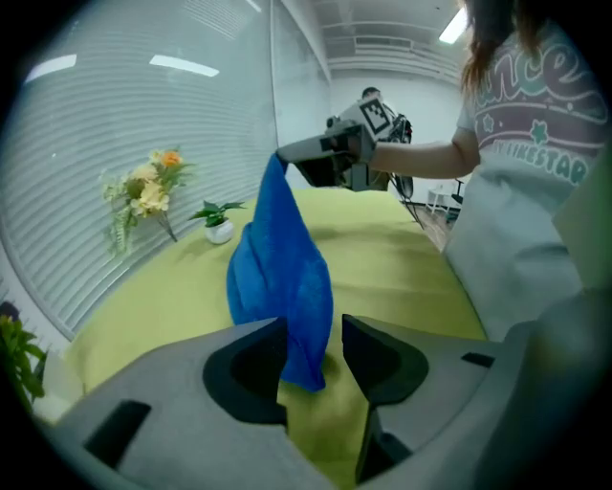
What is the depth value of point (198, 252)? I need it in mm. ~253 mm
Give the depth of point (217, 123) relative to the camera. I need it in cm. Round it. ~36 cm
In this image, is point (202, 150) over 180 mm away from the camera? yes
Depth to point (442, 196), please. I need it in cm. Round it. ~241 cm
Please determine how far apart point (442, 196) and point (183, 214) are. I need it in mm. ~3933 mm
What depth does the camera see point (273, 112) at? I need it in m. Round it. ~0.63 m
